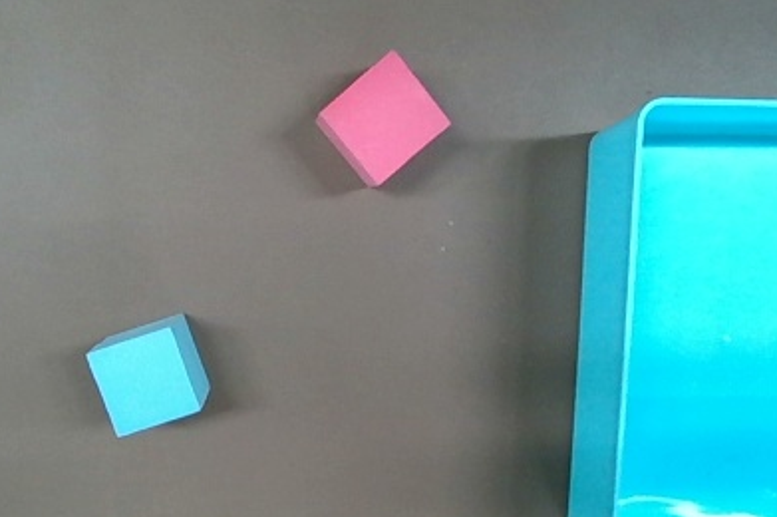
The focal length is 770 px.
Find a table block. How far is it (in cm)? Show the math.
Position in the image: (386, 116)
Edge pixels: (341, 154), (424, 85)
Span in the image = √((424 - 341)² + (154 - 85)²) = 108 px
Real span ≈ 6.6 cm
Distance from the camera = focal length × real span / span in the image = 770 × 6.6 / 108 = 47.1 cm
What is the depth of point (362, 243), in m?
0.547
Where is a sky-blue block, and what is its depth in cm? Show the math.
Position in the image: (148, 366)
Edge pixels: (134, 329), (165, 423)
Span in the image = √((165 - 134)² + (423 - 329)²) = 99 px
Real span ≈ 6.5 cm
Distance from the camera = focal length × real span / span in the image = 770 × 6.5 / 99 = 50.6 cm
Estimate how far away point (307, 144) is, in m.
0.536
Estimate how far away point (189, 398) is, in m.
0.498
